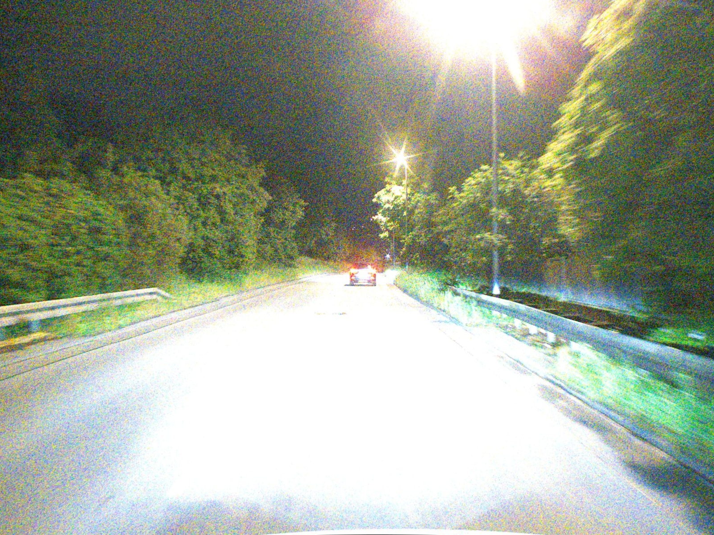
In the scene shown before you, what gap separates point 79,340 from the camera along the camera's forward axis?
42.4 ft

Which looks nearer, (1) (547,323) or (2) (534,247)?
(1) (547,323)

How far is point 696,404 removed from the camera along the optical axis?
631cm

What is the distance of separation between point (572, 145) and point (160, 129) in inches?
1048

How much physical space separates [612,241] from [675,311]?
7.70 ft

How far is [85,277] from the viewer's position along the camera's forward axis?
14790 millimetres

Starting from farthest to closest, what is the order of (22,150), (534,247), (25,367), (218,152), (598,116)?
(218,152)
(22,150)
(534,247)
(25,367)
(598,116)

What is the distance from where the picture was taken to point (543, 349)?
11791mm

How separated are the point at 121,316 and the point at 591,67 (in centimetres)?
1163

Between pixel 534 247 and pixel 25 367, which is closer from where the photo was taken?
pixel 25 367

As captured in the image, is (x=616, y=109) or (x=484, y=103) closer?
(x=616, y=109)

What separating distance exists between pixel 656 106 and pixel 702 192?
1.63 m

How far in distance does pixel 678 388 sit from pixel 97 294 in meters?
12.0

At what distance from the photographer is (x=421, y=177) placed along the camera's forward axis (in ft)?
175

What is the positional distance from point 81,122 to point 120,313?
181 ft

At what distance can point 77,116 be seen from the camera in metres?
67.2

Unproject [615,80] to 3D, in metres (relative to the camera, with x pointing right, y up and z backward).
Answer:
(2.53, 1.75, -7.00)

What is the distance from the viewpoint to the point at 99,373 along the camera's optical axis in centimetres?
975

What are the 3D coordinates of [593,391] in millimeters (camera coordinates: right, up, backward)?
(2634, -1311, -7956)

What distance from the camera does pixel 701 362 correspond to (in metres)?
6.36

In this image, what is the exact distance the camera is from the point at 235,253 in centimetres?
3121

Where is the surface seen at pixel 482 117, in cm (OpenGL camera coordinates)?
(560, 638, -3210)

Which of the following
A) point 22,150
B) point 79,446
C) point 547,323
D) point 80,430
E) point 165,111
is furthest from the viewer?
point 165,111
